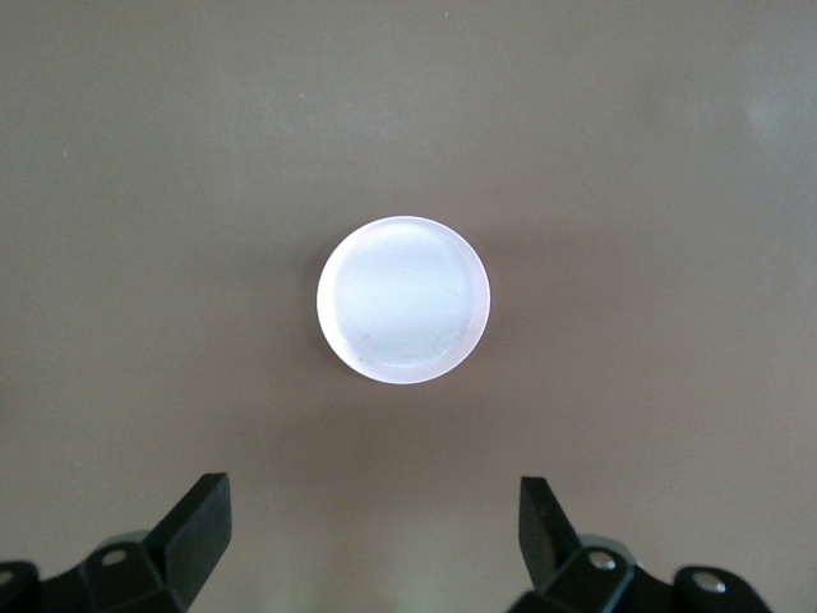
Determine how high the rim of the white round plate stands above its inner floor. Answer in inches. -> 0.6 in
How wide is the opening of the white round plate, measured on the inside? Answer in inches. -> 6.8 in
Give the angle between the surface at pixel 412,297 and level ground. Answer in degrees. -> 1 deg
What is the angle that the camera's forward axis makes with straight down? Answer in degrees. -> 15 deg
